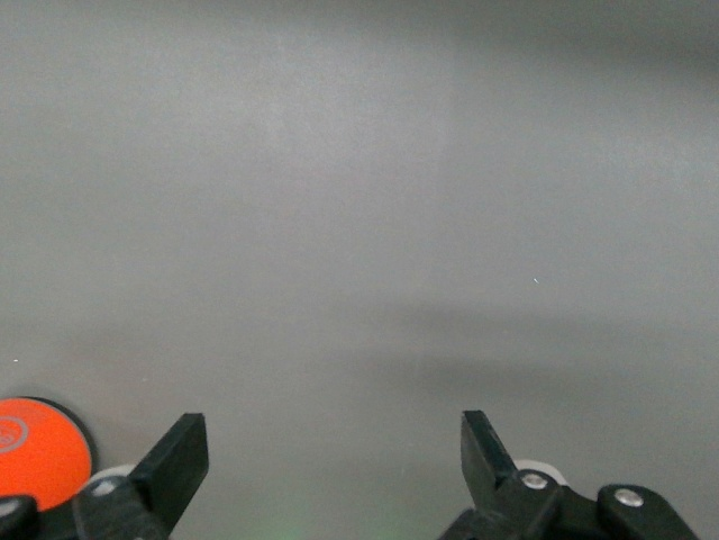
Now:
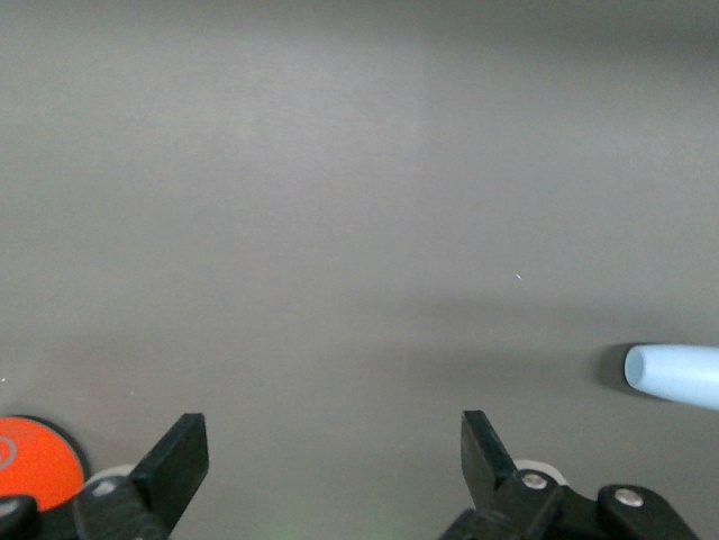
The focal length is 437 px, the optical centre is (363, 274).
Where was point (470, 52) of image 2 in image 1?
[499, 56]
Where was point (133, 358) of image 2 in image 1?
[147, 344]
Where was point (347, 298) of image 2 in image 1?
[365, 294]
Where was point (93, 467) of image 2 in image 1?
[102, 453]
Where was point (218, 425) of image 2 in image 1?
[229, 415]
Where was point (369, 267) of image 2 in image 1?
[388, 264]
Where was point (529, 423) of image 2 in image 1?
[538, 425]
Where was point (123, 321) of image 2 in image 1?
[139, 307]
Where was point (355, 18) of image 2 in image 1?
[388, 17]
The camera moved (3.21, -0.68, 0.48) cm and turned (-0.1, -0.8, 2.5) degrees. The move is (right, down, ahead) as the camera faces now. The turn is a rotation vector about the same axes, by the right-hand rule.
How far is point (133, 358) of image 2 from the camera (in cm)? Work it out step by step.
In image 1: (147, 344)
Lens distortion: small
With the camera's turn undone = (147, 344) rotated by (0.1, 0.8, -2.5) degrees = (158, 352)
Disparity in x = 158 - 133 = 25 px
Pixels from centre = 158 - 363 = -205 px
Depth = (focal length * move right - pixels from centre * move ahead) / disparity = (437 * 3.21 - (-205) * 0.48) / 25 = (1402.77 - (-98.4)) / 25 = 1501.17 / 25 = 60.0 cm
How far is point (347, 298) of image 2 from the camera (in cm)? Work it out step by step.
In image 1: (365, 294)
Lens distortion: small
With the camera's turn undone = (365, 294) rotated by (0.1, 0.8, -2.5) degrees = (372, 293)
Disparity in x = 372 - 347 = 25 px
Pixels from centre = 372 - 363 = 9 px
Depth = (focal length * move right - pixels from centre * move ahead) / disparity = (437 * 3.21 - 9 * 0.48) / 25 = (1402.77 - 4.32) / 25 = 1398.45 / 25 = 55.9 cm
